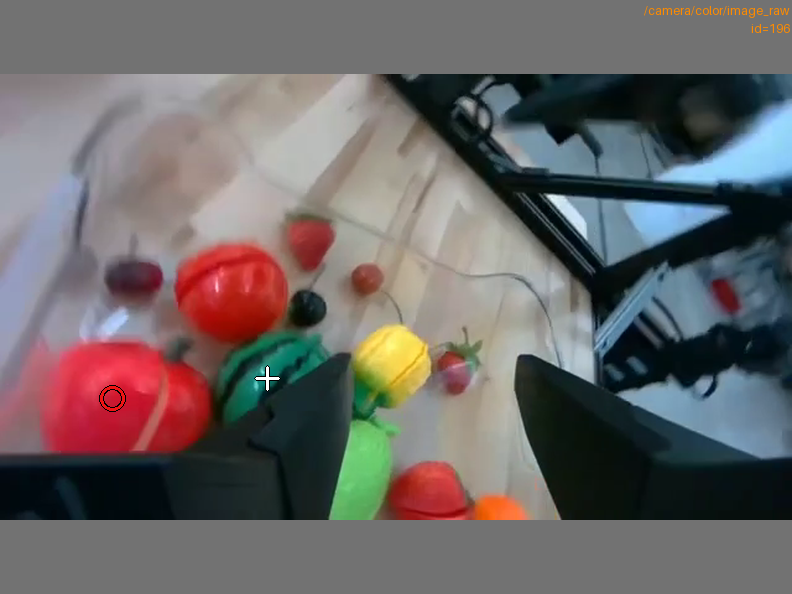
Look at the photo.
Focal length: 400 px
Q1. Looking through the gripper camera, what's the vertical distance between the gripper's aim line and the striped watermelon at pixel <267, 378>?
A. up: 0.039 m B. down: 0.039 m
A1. B.

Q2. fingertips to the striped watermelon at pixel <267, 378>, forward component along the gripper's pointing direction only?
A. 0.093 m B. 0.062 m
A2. B.

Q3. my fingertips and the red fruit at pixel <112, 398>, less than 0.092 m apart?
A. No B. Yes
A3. A.

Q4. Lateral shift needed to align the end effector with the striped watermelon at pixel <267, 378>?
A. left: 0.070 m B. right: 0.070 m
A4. A.

